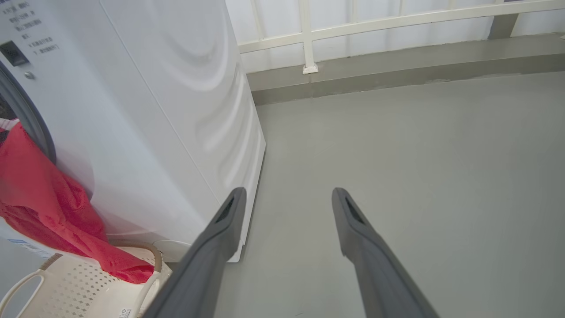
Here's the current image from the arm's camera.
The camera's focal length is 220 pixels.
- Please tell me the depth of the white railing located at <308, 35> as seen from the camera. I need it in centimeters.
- approx. 88 centimeters
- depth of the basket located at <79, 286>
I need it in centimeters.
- approx. 45 centimeters
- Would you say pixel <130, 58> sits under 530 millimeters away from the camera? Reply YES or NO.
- YES
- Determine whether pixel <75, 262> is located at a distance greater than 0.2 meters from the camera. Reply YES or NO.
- YES
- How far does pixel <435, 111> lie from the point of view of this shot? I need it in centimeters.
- approx. 72 centimeters
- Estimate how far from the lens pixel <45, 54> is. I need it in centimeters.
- approx. 18 centimeters
